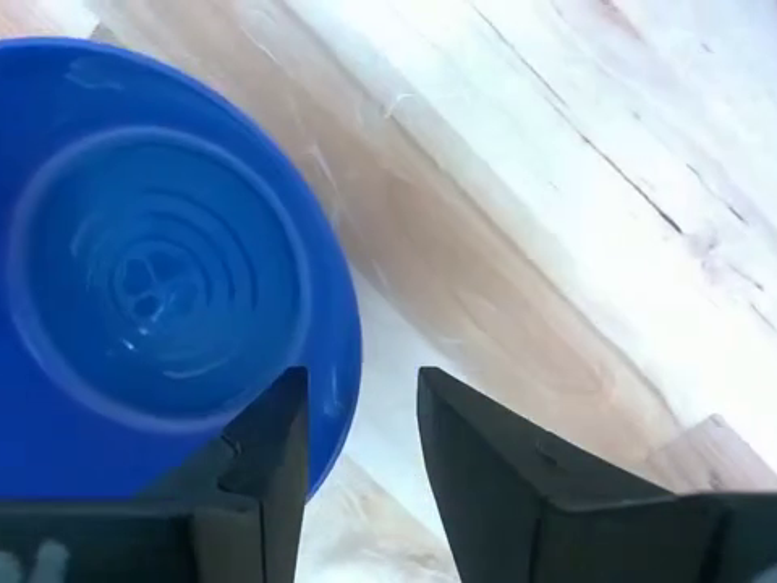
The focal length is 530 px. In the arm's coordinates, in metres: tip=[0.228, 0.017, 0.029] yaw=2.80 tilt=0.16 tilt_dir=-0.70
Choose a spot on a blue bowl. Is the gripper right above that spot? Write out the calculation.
Blue bowl: pixel (86, 276)
Spot straight below the gripper: (372, 318)
Gap right in the image ≈ -0.082 m
Gap up in the image ≈ 0.010 m
Image right, in the arm's axes = (cos(yaw), sin(yaw)) = (cos(2.80), sin(2.80)) = (-0.942, 0.335)
Image up, in the arm's axes = (-sin(yaw), cos(yaw)) = (-0.335, -0.942)
Move = gap right · image right + gap up · image up = -0.082 · (-0.942, 0.335) + 0.010 · (-0.335, -0.942) = (0.074, -0.037) m
Goal = tip + move = (0.228, 0.017) + (0.074, -0.037) = (0.302, -0.020) m
Length of the move = √(0.074² + (-0.037)²) = 0.083 m
Lined up (within 0.02 m)? 0.083 ≥ 0.02, so no
